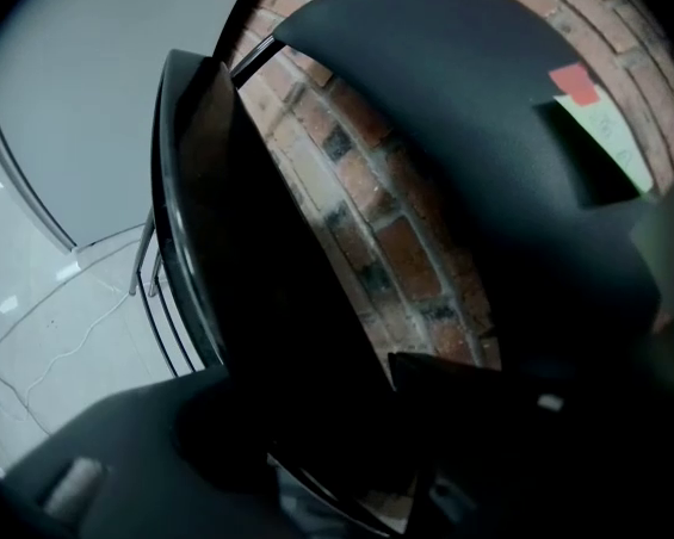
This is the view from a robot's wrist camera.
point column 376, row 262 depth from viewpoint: 9.4 inches
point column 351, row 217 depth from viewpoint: 9.2 inches
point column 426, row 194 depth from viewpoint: 6.6 inches
